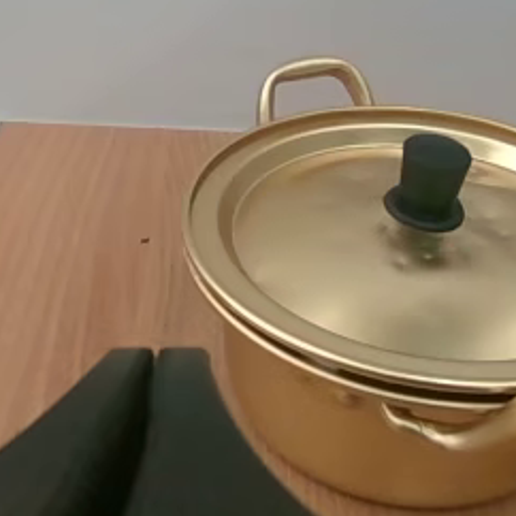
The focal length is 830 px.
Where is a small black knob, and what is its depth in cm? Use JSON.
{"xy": [425, 182], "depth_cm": 27.2}
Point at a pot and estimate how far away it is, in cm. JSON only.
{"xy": [372, 438], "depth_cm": 24.6}
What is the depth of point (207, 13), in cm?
46.1
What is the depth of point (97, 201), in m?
0.426
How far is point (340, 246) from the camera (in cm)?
27.2
